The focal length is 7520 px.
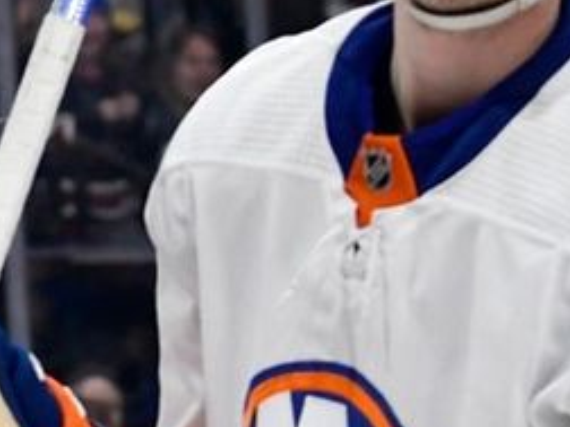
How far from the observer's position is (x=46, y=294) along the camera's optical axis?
32.1 feet

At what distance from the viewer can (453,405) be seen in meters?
4.29

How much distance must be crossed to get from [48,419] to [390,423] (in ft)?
0.99

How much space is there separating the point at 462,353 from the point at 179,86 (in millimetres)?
5662

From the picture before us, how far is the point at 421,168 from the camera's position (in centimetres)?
437

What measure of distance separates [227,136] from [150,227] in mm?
174

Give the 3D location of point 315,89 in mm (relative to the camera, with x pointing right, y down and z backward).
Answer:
(19, -76, -4570)

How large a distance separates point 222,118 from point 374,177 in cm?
24

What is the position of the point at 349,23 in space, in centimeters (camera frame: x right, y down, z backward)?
(4, -12, -464)

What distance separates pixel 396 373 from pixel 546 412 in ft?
0.47

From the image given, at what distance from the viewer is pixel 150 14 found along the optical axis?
9987 millimetres

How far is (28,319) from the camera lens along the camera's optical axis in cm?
978

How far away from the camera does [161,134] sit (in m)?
9.89

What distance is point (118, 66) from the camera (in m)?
9.93

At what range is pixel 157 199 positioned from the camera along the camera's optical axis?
4705mm

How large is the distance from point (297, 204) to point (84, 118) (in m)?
5.38

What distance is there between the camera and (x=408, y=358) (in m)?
4.33

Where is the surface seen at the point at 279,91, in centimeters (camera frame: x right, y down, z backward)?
(0, -7, -460)
